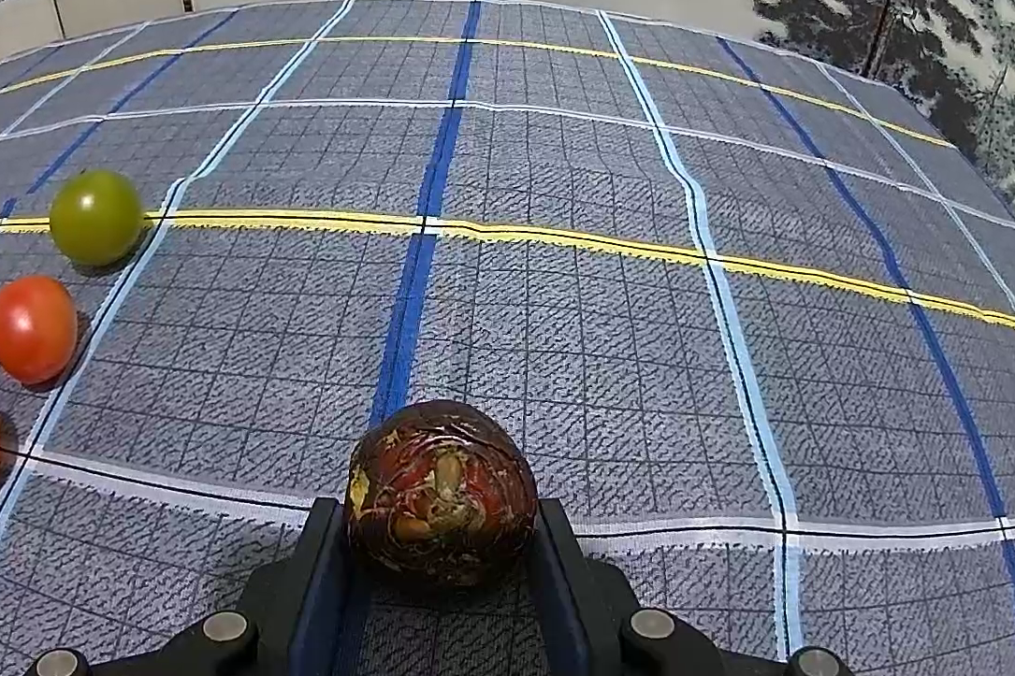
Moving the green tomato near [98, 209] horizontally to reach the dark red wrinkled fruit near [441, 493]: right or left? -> Right
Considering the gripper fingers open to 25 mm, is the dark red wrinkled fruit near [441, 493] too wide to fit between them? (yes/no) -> Yes
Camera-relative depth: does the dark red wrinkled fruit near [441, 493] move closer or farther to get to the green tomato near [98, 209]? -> Farther
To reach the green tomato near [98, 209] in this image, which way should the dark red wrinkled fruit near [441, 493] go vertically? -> Up
